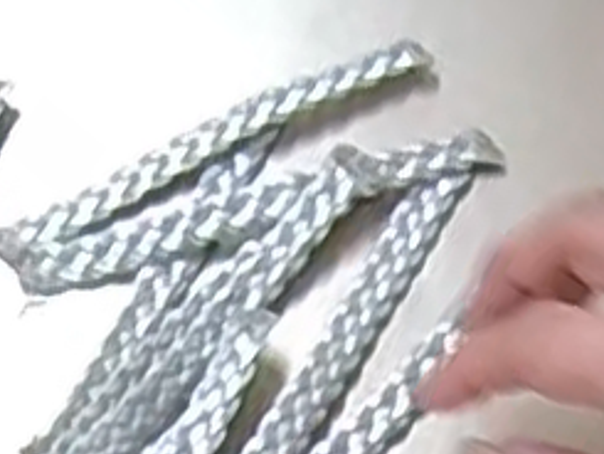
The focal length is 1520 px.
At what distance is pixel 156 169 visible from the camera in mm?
420

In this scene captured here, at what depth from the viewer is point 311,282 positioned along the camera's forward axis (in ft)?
1.34

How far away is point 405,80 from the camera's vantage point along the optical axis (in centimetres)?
44.2

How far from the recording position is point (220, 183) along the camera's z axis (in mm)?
419

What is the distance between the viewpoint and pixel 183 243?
0.41 m

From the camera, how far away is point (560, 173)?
1.404 feet

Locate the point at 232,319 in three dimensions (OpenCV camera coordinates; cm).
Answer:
(-1.8, 2.4, 39.0)

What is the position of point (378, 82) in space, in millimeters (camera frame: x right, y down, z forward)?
(22, -41, 439)

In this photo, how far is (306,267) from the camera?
0.41 meters

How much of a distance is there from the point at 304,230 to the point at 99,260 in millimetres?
55

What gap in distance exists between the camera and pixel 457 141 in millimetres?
425

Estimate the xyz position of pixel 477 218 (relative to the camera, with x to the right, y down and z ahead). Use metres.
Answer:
(0.048, -0.002, 0.418)

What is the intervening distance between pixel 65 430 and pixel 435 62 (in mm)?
157

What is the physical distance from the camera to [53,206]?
0.41 m
